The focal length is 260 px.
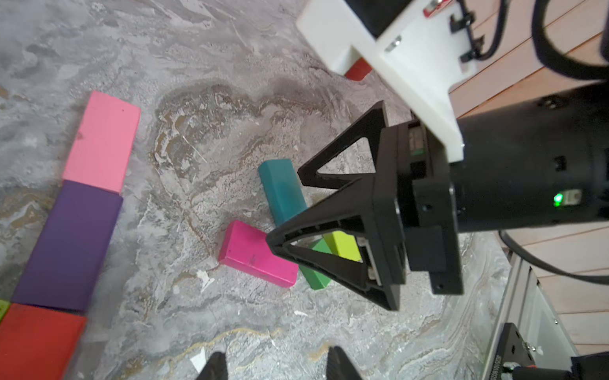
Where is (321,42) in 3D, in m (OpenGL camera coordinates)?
(0.005, 0.051, -0.103)

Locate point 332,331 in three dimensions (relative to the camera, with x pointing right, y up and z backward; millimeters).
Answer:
(22, -112, -219)

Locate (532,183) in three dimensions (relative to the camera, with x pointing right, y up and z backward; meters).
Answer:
(0.093, 0.002, -0.121)

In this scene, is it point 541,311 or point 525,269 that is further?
point 525,269

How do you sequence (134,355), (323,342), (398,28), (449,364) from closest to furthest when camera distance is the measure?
(398,28) < (134,355) < (323,342) < (449,364)

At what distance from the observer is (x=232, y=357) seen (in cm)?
16.2

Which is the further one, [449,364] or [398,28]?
[449,364]

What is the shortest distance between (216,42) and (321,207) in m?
0.203

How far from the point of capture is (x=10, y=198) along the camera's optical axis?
0.122 metres

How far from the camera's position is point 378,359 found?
0.239 metres

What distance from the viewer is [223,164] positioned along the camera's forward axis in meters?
0.210

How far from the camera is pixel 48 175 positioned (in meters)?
0.136

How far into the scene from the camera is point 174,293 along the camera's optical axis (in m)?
0.154

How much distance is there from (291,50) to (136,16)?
6.69 inches

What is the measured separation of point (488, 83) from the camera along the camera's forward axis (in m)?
0.551

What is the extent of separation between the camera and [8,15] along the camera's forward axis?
0.500 ft

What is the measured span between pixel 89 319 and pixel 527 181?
21.6 centimetres

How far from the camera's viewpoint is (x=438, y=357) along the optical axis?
0.294 m

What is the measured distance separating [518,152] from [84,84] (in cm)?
24.5

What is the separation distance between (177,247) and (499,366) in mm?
421

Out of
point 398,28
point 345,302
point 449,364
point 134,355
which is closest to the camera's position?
point 398,28

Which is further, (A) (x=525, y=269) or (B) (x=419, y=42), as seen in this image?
(A) (x=525, y=269)

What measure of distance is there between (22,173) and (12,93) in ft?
0.157
